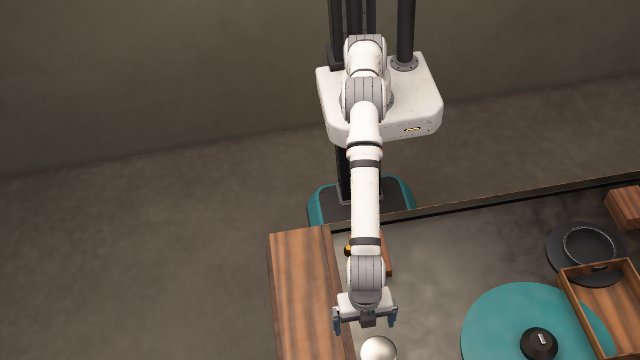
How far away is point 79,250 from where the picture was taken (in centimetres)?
263.7

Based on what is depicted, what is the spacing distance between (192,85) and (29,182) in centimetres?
102.1

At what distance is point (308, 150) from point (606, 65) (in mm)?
1640

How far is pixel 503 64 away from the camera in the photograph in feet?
9.566

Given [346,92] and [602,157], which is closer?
[346,92]

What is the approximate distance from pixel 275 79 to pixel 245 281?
0.975m

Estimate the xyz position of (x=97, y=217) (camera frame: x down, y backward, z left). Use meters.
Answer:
(0.180, -2.754, 1.068)

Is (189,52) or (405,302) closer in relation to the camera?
(405,302)

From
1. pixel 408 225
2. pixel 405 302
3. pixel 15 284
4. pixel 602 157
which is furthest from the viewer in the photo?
pixel 602 157

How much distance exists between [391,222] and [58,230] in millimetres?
1843

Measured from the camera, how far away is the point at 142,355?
7.482ft

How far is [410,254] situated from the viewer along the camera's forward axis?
151.2cm

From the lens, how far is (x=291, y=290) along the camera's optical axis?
4.948ft

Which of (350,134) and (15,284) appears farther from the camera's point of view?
(15,284)

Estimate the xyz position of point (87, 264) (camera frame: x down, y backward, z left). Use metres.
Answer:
(0.380, -2.583, 1.047)

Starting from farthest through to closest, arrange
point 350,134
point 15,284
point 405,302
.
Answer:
point 15,284, point 405,302, point 350,134

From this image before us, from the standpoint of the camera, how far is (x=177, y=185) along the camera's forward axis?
284.4 centimetres

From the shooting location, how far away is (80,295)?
248.2 cm

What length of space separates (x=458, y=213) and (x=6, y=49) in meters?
2.013

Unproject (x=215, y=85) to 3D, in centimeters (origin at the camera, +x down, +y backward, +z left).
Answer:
(-45.1, -273.9, 49.9)

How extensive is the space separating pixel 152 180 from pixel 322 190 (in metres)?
0.977

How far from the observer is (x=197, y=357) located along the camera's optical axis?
225.7 cm

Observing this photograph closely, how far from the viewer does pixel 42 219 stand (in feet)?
9.098
